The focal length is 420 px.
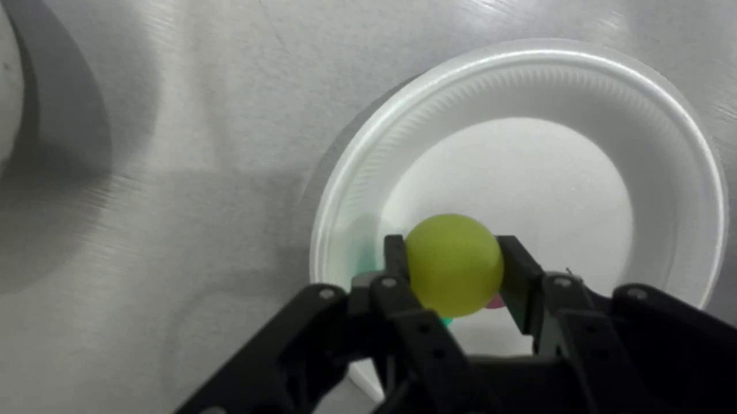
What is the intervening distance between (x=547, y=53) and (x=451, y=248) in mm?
111

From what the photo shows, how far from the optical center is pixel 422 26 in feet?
0.70

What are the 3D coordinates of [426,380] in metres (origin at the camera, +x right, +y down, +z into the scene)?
(0.011, 0.032, 0.079)

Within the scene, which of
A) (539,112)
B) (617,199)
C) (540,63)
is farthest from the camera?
(617,199)

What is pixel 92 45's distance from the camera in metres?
0.20

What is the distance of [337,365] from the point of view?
0.12 meters

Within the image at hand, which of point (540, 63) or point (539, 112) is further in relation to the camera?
point (539, 112)

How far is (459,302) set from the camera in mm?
153

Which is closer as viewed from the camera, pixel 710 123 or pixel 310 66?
pixel 310 66

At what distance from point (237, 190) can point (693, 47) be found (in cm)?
25.8

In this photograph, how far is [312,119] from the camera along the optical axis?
222 mm

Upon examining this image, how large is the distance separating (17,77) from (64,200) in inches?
3.01

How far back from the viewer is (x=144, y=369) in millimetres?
254

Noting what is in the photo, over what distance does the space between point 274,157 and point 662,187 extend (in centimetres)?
21.1

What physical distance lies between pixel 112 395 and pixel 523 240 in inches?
10.40

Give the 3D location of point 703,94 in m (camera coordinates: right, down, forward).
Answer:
(0.187, -0.064, 0.237)

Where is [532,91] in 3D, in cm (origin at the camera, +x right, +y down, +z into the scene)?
(8.2, -5.9, 21.2)

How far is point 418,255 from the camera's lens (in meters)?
0.16

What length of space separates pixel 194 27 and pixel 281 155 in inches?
2.88

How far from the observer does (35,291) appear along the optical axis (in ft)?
0.77

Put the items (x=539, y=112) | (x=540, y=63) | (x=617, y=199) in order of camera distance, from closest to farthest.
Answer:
(x=540, y=63) < (x=539, y=112) < (x=617, y=199)

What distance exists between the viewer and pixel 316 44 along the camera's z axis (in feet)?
0.69

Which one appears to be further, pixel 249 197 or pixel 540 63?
pixel 249 197
